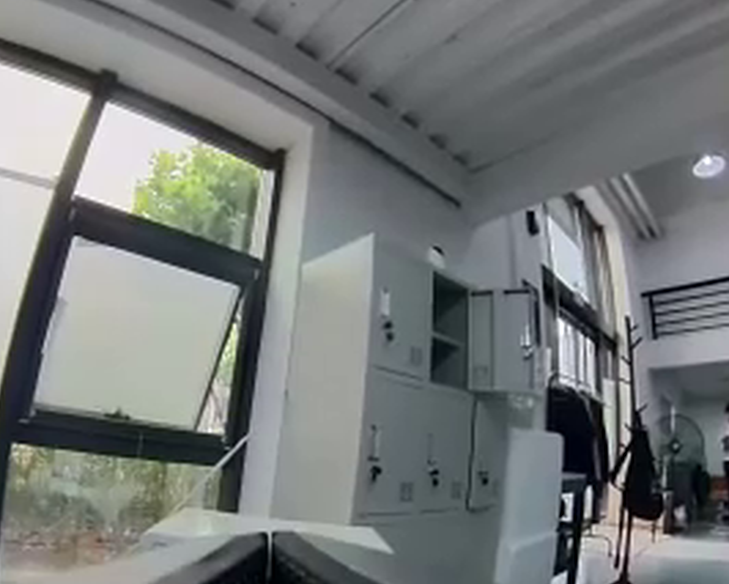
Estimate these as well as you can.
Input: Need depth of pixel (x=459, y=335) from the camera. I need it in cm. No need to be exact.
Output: 167 cm.
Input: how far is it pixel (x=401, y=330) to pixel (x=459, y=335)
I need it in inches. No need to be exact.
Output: 16 in.
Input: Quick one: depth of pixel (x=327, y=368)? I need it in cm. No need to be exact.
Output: 135 cm.
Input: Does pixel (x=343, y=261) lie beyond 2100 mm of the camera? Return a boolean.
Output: False
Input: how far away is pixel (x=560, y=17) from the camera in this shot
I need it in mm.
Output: 1592 mm.
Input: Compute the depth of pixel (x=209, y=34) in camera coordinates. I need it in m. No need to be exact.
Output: 1.47 m.
